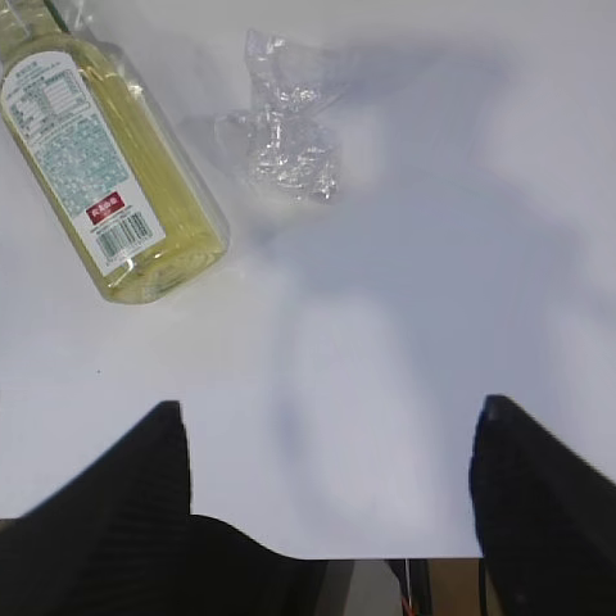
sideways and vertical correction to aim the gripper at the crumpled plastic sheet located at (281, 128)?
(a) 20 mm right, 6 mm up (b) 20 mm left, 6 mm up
(b) 20 mm left, 6 mm up
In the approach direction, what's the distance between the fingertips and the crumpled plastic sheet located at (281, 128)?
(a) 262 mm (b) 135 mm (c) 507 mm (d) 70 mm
(a) 262 mm
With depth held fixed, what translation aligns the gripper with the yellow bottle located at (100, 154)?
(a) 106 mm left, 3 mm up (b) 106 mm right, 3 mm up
(a) 106 mm left, 3 mm up
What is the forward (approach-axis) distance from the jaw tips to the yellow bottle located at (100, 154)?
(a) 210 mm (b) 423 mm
(a) 210 mm
